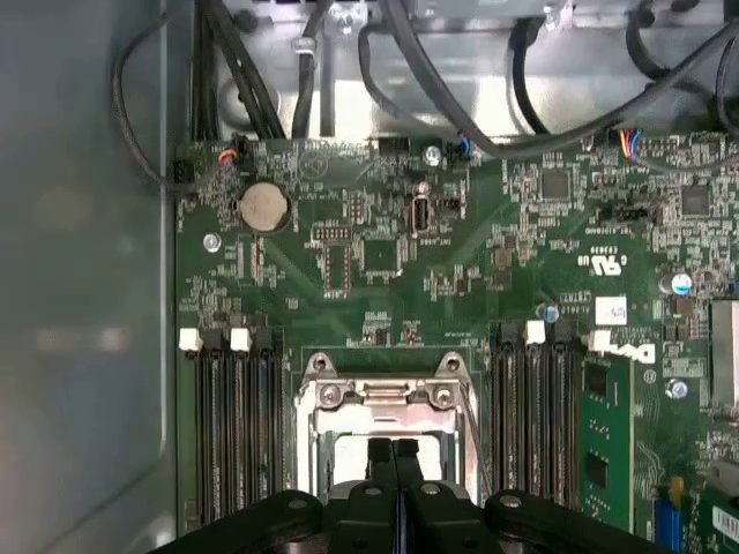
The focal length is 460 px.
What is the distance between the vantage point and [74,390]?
136 millimetres

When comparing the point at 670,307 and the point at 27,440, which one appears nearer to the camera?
the point at 27,440

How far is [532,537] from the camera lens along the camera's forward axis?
100mm

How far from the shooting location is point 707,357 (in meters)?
0.188

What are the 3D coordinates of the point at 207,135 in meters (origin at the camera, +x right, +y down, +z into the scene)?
(-0.074, -0.068, 0.211)

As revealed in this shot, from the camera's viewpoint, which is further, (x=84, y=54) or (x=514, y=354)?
(x=514, y=354)

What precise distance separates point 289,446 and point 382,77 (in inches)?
6.63

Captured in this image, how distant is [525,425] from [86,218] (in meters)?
0.178

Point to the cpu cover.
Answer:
(388,394)

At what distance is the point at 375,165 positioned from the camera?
0.639ft

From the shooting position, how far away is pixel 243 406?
0.193 meters

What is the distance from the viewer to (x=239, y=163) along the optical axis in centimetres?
18.5

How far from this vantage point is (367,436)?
183 millimetres

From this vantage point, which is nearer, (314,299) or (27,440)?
(27,440)

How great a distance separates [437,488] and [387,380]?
76 millimetres

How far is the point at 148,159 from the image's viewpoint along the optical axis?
0.587ft

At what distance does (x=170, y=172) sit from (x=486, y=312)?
145 mm

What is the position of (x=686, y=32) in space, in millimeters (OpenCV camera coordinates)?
(145, -113, 205)
